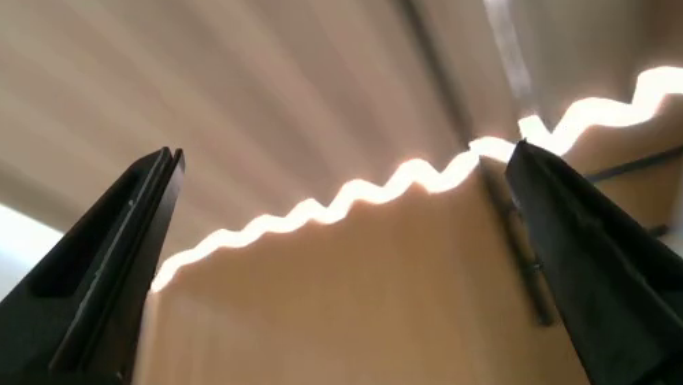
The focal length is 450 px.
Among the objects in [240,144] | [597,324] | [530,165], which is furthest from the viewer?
[240,144]

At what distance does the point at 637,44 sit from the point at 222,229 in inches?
44.07

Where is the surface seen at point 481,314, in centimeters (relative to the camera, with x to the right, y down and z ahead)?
(30.5, 26.7, 100.9)

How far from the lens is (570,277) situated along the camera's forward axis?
144mm

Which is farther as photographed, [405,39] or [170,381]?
[170,381]

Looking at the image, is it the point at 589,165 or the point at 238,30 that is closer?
the point at 238,30

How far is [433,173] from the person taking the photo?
1210 mm

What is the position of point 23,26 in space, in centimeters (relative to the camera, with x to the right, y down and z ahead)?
(-55.6, -29.0, 72.8)

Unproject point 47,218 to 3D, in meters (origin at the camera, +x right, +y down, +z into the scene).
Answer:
(-0.823, 0.073, 1.184)

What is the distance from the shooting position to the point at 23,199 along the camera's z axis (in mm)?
1105

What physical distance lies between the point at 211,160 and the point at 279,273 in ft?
1.375

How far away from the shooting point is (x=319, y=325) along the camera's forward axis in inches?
46.41

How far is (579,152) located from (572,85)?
16.8 centimetres

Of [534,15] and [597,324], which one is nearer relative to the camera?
[597,324]

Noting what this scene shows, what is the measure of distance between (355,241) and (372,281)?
0.129m

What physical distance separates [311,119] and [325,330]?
21.55 inches

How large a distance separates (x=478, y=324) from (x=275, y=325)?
1.788 feet

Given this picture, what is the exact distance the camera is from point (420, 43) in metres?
0.865

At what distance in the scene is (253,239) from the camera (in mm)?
1403

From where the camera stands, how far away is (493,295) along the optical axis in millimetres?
1015

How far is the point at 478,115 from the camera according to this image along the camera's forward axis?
105.7 cm

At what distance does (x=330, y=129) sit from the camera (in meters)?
1.034

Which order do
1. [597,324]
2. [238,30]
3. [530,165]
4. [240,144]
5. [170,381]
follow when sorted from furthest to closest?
[170,381] → [240,144] → [238,30] → [530,165] → [597,324]
